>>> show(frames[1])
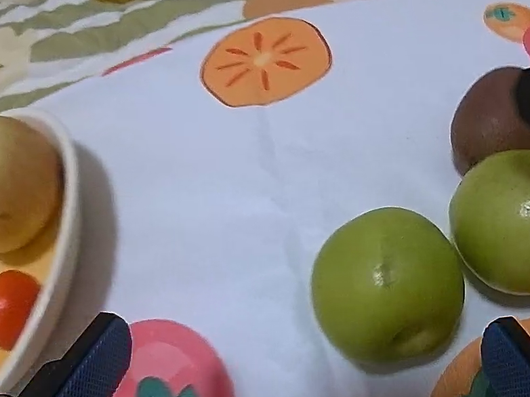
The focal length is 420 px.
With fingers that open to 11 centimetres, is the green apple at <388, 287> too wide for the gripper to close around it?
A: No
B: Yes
A
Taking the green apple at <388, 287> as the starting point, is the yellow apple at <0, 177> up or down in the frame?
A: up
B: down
A
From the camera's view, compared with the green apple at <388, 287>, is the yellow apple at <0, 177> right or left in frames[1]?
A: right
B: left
B
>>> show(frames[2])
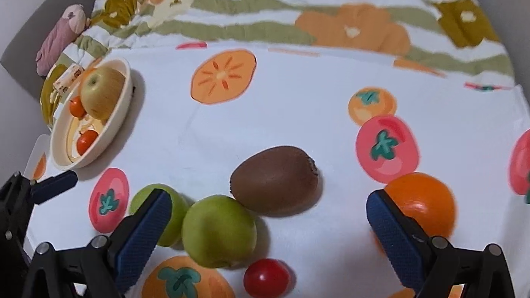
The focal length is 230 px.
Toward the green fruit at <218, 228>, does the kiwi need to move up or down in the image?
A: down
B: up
A
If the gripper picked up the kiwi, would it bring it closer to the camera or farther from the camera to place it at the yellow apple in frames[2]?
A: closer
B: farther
B
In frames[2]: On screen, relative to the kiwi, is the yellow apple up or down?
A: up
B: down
A
